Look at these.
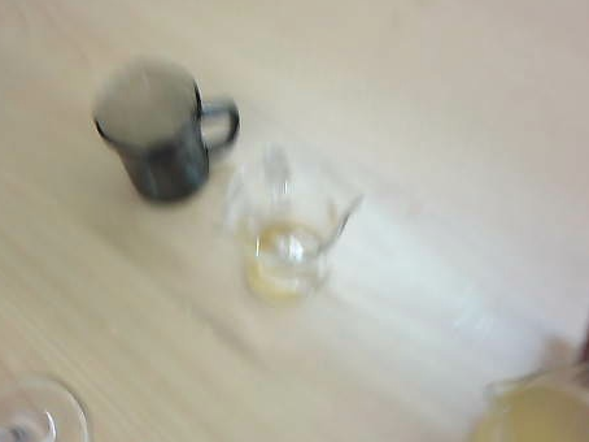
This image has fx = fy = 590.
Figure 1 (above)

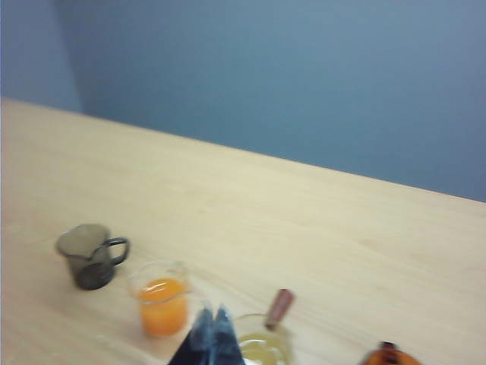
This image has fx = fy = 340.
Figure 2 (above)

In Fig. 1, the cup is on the left.
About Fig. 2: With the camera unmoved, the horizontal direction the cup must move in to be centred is right.
